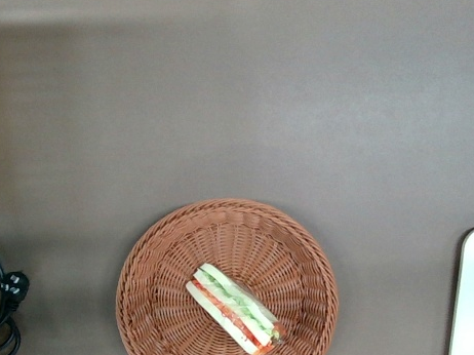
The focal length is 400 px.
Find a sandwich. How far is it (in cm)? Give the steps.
Pixel: (235, 310)
Edges: (219, 325), (249, 295)
Apparent size = √((249 - 219)² + (325 - 295)²) = 42 px
Real size ≈ 5.2 cm
Distance from the camera = focal length · real size / apparent size = 400 · 5.2 / 42 = 49.5 cm
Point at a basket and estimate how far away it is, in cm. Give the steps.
Pixel: (154, 333)
Edges: (116, 304), (338, 304)
Apparent size = 338 - 116 = 222 px
Real size ≈ 29.3 cm
Distance from the camera = focal length · real size / apparent size = 400 · 29.3 / 222 = 52.8 cm
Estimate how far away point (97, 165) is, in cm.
54.3
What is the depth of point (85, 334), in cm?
58.6
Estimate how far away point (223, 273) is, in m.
0.533
